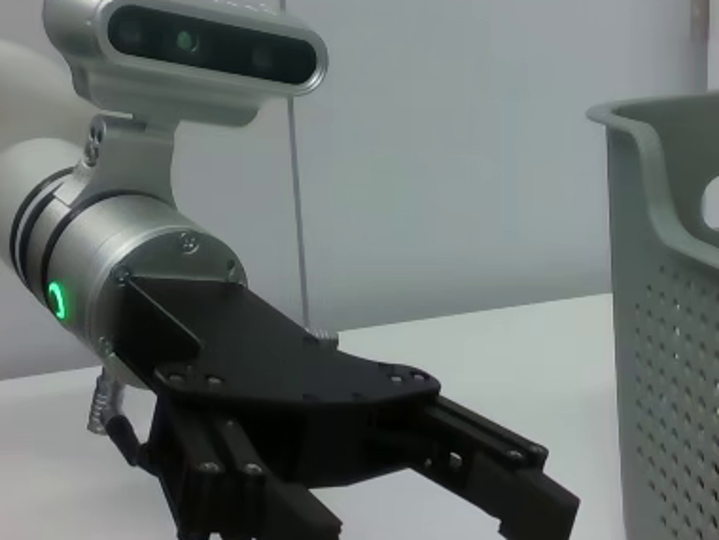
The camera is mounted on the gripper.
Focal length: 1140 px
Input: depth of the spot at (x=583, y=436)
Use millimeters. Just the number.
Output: 619
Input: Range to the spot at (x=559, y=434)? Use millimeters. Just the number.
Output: 624
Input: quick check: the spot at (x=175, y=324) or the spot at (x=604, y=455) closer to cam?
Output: spot at (x=175, y=324)
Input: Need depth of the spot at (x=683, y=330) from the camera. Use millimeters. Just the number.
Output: 413
